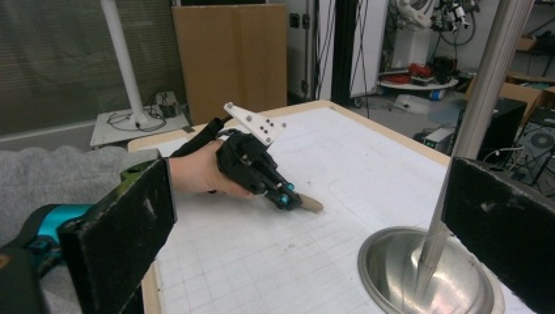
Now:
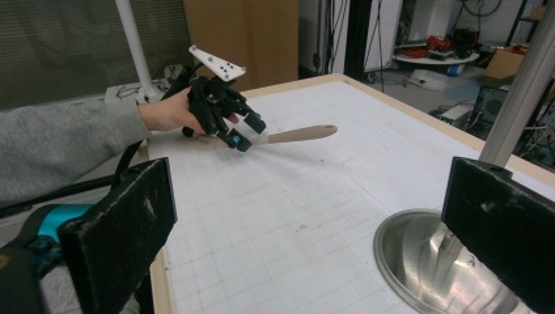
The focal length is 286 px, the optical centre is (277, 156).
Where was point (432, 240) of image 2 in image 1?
[412, 254]
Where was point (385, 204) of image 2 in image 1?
[369, 223]
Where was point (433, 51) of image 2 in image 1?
[415, 77]
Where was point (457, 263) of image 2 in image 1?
[435, 276]
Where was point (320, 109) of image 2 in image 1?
[307, 134]
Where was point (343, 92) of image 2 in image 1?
[329, 117]
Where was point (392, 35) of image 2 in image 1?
[375, 63]
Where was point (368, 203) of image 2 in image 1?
[353, 222]
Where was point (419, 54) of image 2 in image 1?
[402, 80]
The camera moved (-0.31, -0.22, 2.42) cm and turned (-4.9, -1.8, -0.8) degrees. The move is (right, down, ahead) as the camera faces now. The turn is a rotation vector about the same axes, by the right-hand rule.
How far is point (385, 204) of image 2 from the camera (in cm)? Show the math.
In image 1: (369, 223)
Lens distortion: small
Corrected for the turn = (369, 223) rotated by (4.9, 1.8, 0.8) degrees = (377, 200)
Parallax in x = 377 - 385 = -8 px, too small to triangulate
Depth ≈ 37.4 cm
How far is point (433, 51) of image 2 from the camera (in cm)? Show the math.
In image 1: (415, 77)
Lens distortion: small
Corrected for the turn = (415, 77) rotated by (4.9, 1.8, 0.8) degrees = (432, 51)
Parallax in x = 432 - 433 = -1 px, too small to triangulate
Depth ≈ 318.4 cm
